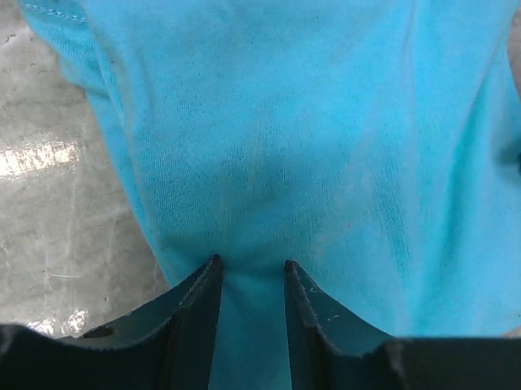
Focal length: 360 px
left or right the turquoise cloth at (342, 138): Right.
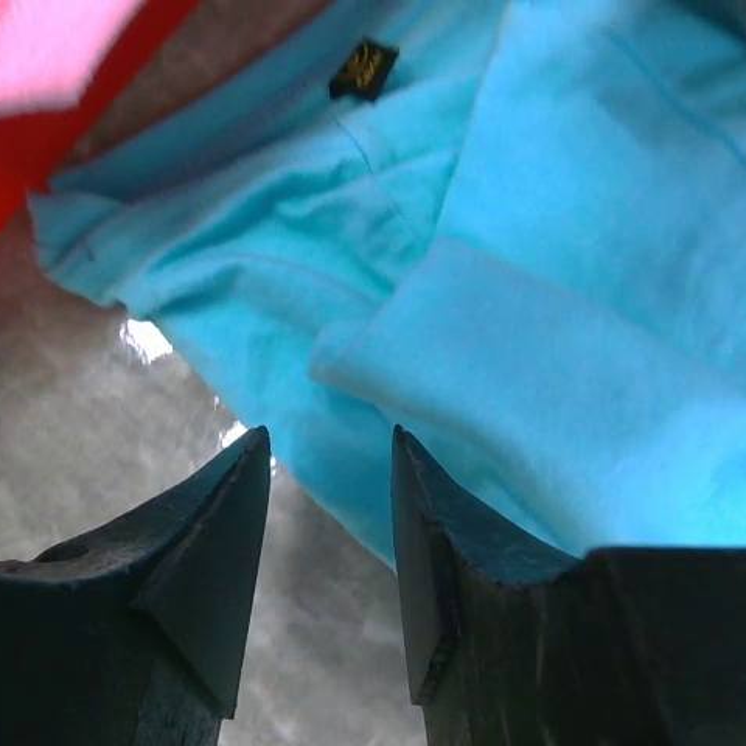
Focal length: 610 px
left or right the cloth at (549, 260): Right.
